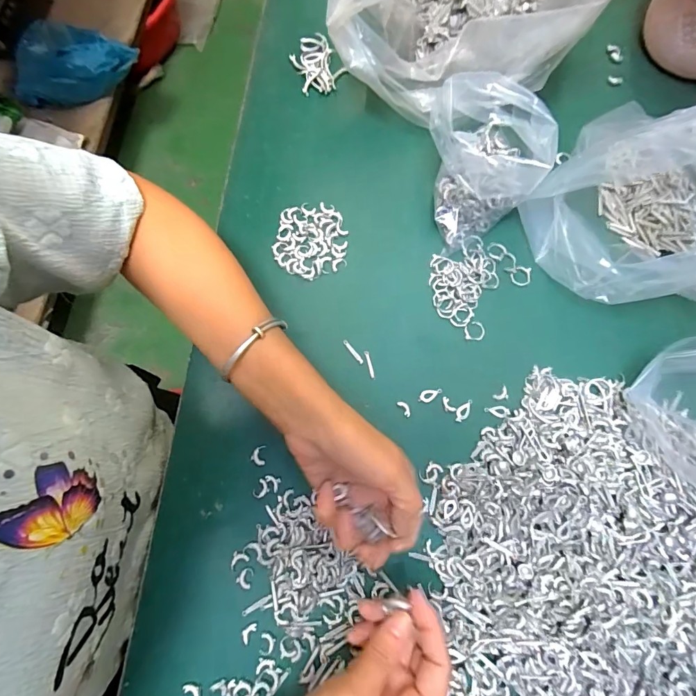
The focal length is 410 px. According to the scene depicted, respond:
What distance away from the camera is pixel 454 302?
14.39 inches

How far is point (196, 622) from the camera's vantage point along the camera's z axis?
0.306 meters

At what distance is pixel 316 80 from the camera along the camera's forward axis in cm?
41.1

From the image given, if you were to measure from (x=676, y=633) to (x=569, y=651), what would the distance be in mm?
73

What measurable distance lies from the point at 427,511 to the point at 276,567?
0.125 m

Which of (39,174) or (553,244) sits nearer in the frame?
(39,174)

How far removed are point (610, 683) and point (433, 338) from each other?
0.898ft

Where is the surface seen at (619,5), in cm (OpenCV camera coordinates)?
(27.8, -35.2, 42.6)

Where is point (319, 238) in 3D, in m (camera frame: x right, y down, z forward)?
(-0.027, -0.101, 0.377)

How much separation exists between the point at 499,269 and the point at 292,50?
0.310 metres

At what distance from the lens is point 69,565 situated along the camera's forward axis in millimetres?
194

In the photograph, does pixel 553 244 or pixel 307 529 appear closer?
pixel 307 529

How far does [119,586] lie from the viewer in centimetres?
27.0

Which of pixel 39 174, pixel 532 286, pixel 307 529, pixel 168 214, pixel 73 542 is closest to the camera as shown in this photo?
pixel 73 542

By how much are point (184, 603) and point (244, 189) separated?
1.158 feet

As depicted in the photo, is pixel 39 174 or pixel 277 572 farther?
pixel 277 572

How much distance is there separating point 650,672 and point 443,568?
154 millimetres

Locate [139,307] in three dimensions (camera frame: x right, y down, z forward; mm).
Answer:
(-580, -112, 1121)

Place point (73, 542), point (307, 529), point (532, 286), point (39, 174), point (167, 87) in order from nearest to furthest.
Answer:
point (73, 542)
point (39, 174)
point (307, 529)
point (532, 286)
point (167, 87)

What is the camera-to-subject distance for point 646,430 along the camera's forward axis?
33.7cm

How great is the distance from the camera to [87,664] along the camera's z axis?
0.222 m

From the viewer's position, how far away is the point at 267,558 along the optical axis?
316mm

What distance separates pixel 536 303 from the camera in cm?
37.2
